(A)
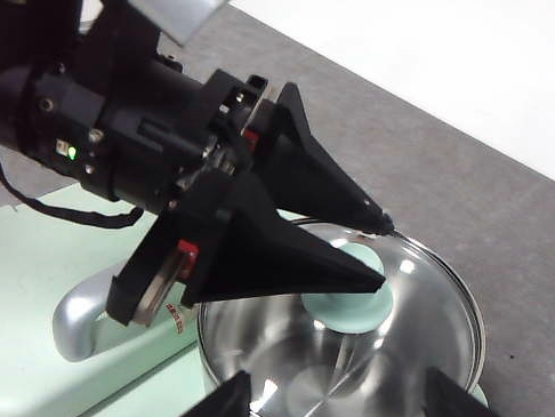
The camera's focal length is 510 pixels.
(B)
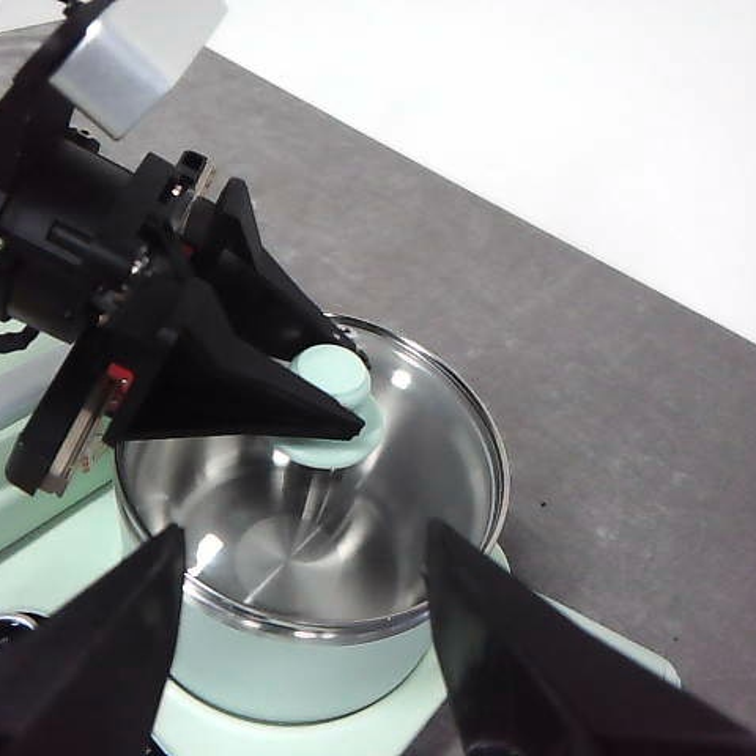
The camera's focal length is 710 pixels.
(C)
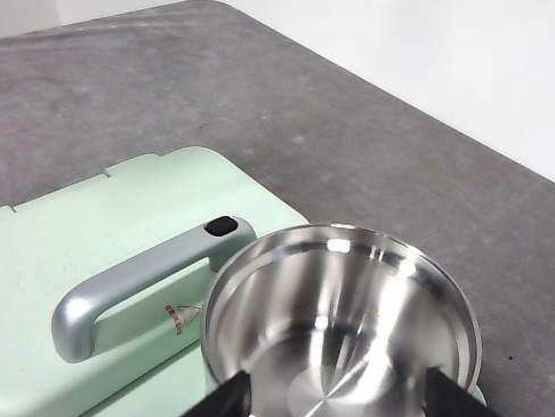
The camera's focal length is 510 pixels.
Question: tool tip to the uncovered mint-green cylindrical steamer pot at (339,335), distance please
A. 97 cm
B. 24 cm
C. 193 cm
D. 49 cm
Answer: B

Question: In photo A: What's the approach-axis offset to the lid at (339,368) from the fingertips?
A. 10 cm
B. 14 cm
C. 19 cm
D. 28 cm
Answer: C

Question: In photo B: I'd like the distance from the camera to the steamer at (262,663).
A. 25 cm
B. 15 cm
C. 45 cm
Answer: A

